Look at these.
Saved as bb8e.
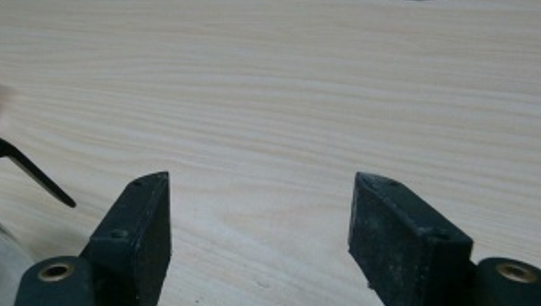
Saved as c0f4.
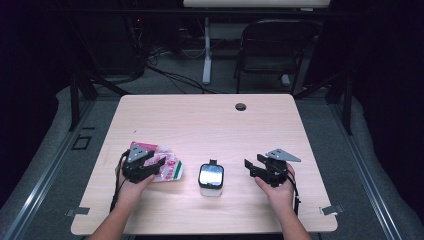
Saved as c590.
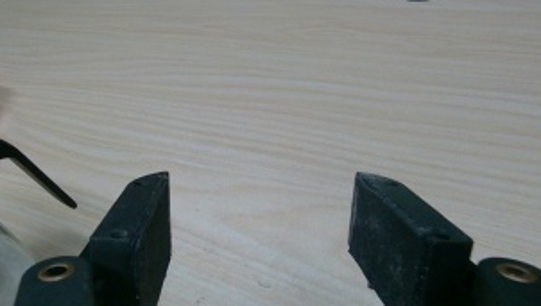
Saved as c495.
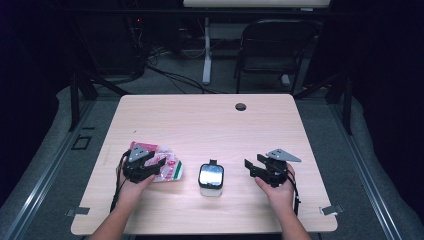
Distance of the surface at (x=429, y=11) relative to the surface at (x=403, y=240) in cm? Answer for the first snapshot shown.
~29.0 centimeters.
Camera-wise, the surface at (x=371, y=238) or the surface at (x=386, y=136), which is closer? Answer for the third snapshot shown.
The surface at (x=371, y=238).
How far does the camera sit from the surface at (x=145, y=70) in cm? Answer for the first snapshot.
~31.5 centimeters.
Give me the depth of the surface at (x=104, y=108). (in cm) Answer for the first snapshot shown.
~28.3 centimeters.
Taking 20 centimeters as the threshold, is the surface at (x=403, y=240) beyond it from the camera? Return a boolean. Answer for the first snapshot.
False
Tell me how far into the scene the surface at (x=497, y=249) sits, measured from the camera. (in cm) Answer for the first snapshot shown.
~17.3 centimeters.
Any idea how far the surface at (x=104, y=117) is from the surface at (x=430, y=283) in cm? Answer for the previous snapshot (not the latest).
~25.8 centimeters.
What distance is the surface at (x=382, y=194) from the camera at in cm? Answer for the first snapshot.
~9.0 centimeters.
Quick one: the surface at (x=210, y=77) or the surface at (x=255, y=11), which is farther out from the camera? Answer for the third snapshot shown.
The surface at (x=255, y=11).
